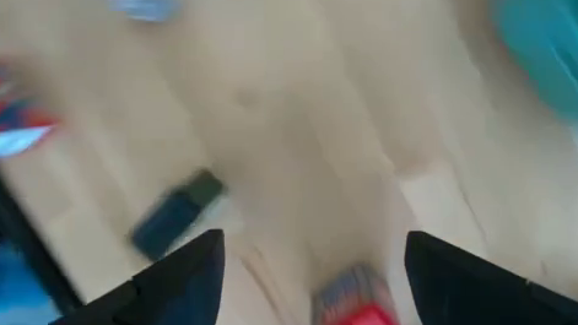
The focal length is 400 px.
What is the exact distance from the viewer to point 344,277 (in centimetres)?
35.8

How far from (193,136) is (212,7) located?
10.9 cm

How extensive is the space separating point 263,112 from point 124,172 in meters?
0.140

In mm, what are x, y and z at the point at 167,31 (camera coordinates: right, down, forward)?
(-103, -111, 340)

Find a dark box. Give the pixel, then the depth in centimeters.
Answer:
(176,212), 28.1 centimeters

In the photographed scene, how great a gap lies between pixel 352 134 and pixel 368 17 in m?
0.094

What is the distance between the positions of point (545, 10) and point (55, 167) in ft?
1.312

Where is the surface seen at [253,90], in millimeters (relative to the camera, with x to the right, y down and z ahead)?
(-30, -61, 343)

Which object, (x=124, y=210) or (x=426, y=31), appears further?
(x=124, y=210)

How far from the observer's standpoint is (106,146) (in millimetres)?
362

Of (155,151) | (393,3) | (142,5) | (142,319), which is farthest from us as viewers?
(155,151)

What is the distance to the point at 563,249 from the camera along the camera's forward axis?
34.5 centimetres

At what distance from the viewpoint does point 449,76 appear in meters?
0.329

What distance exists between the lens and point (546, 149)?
0.333m

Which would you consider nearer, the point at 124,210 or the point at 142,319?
the point at 142,319

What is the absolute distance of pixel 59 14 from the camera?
34.5 cm

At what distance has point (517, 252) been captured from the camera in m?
0.349

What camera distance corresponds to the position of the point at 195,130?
35.3 cm
